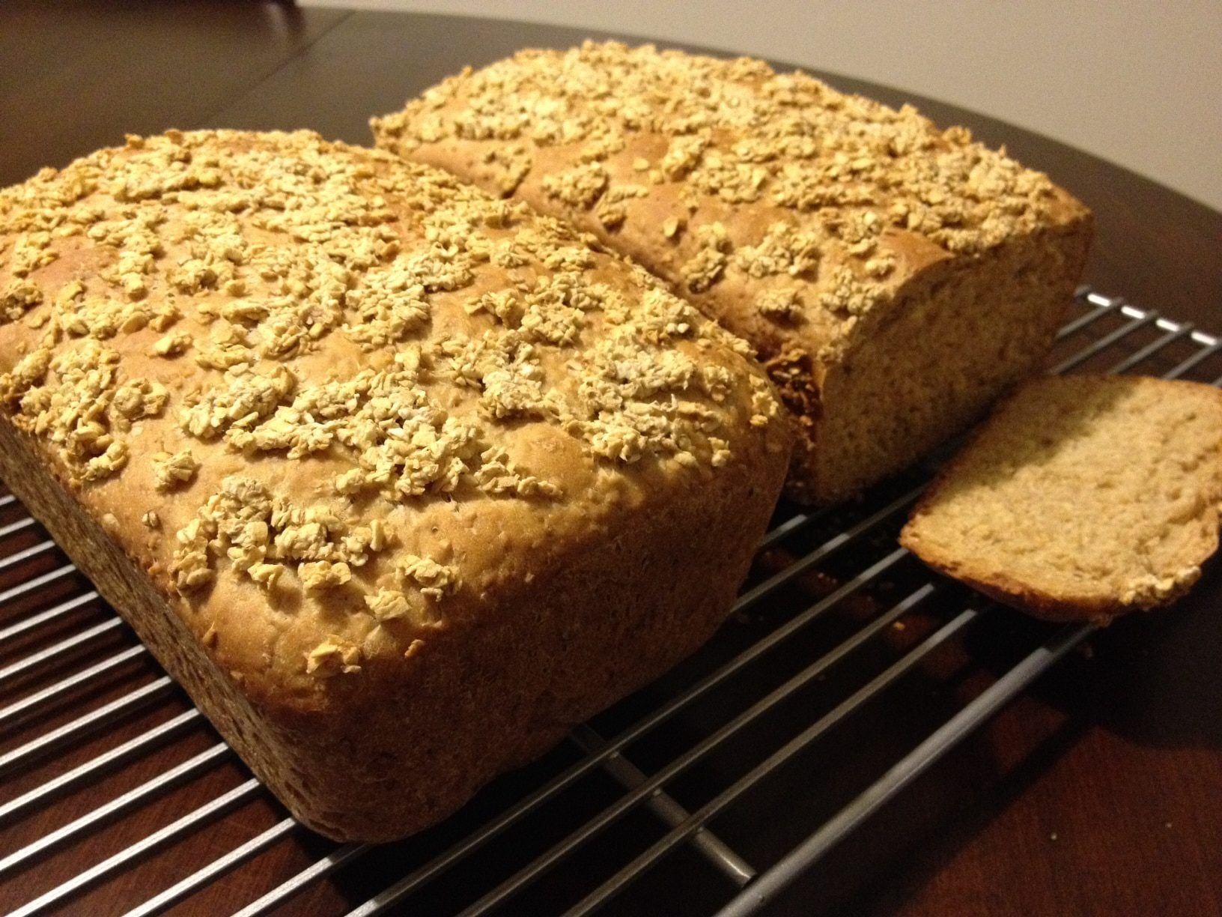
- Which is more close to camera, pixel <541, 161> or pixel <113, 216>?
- Pixel <113, 216>
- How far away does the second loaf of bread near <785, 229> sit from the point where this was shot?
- 0.388m
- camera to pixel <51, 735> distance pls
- 0.346m
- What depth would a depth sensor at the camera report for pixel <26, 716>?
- 0.355m
